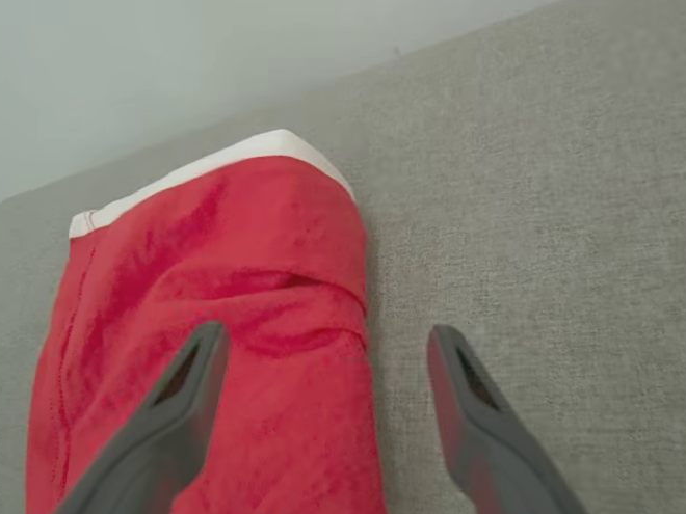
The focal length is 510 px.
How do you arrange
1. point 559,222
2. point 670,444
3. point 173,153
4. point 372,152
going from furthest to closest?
point 173,153 > point 372,152 > point 559,222 > point 670,444

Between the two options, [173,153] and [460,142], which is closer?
[460,142]

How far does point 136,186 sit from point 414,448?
278mm

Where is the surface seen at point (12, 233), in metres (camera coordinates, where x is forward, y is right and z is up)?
(0.429, -0.281, 0.020)

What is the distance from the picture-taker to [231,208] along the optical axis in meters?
0.20

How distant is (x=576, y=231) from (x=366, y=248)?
82 millimetres

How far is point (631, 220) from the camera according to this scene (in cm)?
18.0

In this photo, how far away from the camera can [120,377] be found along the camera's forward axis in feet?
0.63

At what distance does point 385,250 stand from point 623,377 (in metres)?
0.10

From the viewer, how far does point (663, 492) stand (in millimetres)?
135

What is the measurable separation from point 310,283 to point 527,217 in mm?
87

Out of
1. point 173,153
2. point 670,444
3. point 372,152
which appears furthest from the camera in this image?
point 173,153

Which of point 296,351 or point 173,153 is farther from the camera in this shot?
point 173,153

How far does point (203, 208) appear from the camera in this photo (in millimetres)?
204

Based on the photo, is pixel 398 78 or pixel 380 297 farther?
pixel 398 78

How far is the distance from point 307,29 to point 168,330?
16.10 inches

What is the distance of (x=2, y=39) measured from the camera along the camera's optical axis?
1.842 feet

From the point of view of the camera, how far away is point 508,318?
0.18m

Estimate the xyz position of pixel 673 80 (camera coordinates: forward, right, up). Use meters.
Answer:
(0.209, 0.134, 0.072)

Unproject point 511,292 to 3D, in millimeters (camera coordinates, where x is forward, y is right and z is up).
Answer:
(183, 60, -13)

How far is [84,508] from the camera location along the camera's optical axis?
63 millimetres

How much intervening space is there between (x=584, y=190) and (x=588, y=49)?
0.09 metres

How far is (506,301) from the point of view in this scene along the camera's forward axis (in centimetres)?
18.2
